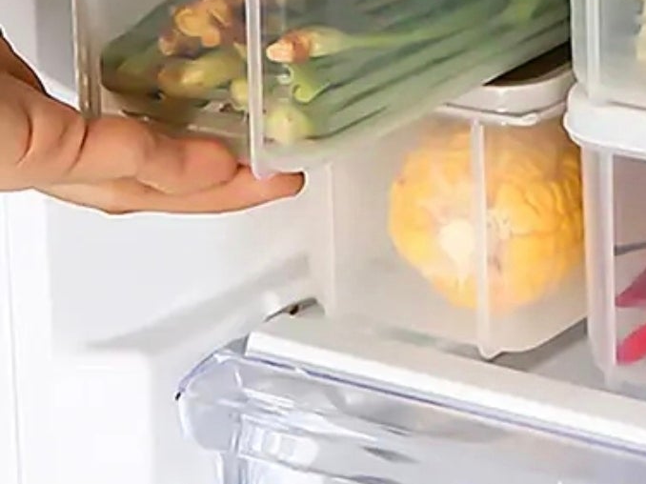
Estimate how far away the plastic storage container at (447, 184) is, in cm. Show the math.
Edge pixels: (523, 66), (523, 352)
Physical size ≈ 9.3 cm
Size in the image = 352 − 66 = 286 px
Focal length ≈ 5490 px
Depth = focal length × physical size / size in the image = 5490 × 9.3 / 286 = 178.5 cm
